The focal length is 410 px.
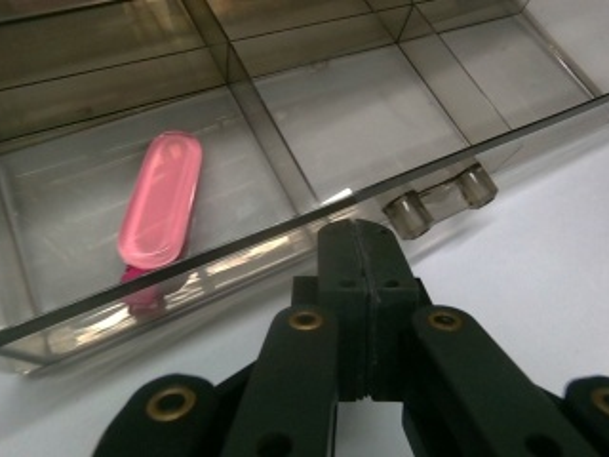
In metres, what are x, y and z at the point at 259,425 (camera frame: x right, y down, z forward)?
(-0.005, 0.023, 0.048)

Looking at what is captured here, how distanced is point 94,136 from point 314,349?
106 mm

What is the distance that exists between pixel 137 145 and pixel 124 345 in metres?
0.061

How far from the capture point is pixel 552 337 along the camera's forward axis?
124 mm

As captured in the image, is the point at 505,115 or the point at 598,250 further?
the point at 505,115

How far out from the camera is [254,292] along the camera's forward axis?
0.106 metres

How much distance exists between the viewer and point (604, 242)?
5.61 inches

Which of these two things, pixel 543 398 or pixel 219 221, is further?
pixel 219 221

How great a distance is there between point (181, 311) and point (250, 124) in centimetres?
6.5

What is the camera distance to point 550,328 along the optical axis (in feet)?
0.409

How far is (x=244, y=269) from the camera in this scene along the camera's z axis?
10.6cm

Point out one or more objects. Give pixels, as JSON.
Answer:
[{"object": "handle", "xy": [442, 197]}]

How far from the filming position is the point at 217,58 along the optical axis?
0.143m

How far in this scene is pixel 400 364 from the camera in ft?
0.233

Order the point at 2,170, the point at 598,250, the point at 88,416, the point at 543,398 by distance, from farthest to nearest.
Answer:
the point at 598,250 → the point at 2,170 → the point at 88,416 → the point at 543,398

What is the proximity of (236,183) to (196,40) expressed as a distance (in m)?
0.059

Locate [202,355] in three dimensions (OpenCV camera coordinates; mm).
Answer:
(-26, 33, 106)

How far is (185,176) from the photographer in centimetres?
11.8
